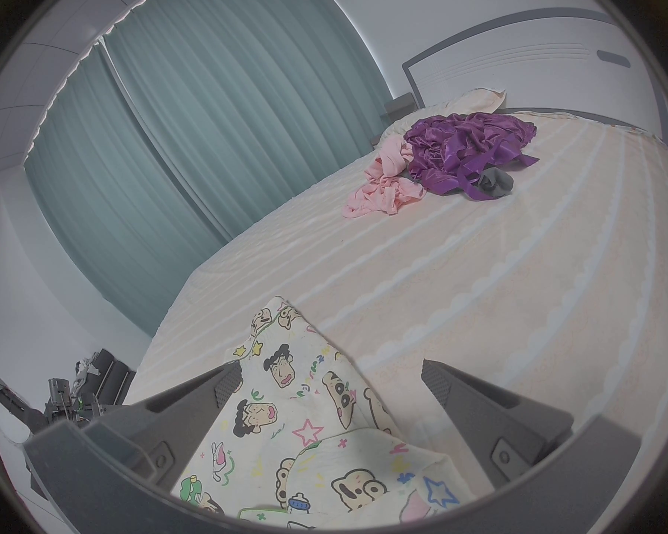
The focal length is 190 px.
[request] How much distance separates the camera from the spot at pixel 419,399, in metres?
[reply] about 0.127m
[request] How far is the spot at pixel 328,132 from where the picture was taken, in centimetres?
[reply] about 129.3cm
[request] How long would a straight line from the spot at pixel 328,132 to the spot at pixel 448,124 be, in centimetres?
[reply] about 121.8cm
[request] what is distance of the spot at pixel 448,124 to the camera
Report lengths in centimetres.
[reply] about 34.0cm
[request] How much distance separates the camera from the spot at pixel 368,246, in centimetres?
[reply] about 32.1cm
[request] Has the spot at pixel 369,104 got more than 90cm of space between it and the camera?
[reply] yes
